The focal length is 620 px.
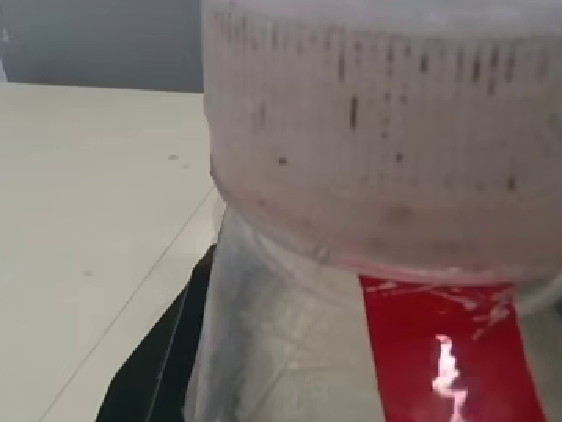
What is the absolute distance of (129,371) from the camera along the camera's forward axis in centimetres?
7.2

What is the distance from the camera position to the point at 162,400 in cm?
6.8

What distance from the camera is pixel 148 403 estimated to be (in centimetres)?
6.8

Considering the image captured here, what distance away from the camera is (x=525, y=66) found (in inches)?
2.29

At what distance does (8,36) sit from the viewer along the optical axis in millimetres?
738

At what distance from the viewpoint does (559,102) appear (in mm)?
61
